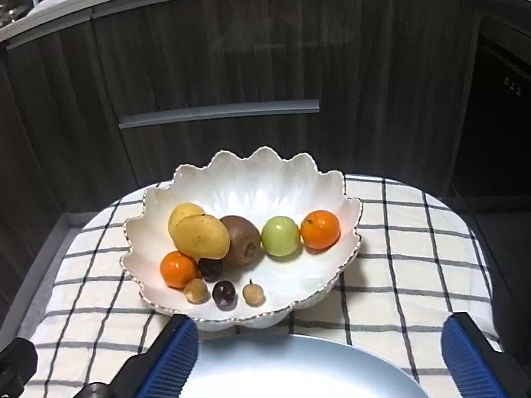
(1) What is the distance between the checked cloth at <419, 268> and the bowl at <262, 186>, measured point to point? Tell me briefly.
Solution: Close to 0.247 meters.
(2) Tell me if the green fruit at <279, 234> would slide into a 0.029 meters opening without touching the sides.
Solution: no
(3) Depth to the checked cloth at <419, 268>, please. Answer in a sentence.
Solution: It's about 0.438 meters away.
